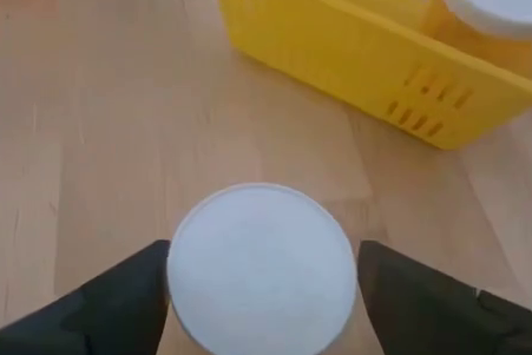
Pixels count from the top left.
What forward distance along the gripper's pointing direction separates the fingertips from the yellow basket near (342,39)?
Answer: 2.9 inches
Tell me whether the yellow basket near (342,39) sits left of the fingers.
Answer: No
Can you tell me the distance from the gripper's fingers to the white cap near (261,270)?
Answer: 1.0 inches
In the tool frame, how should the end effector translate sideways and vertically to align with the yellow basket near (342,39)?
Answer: Right: 1.5 inches, up: 2.5 inches
